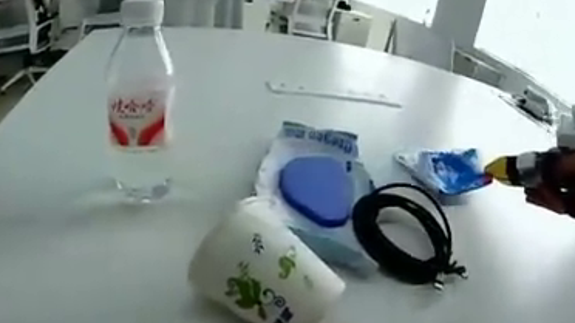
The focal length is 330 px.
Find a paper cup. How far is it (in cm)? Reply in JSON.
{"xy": [254, 268], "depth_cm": 18.0}
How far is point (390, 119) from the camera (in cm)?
53.0
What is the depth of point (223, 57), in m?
0.674
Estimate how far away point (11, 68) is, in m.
2.183
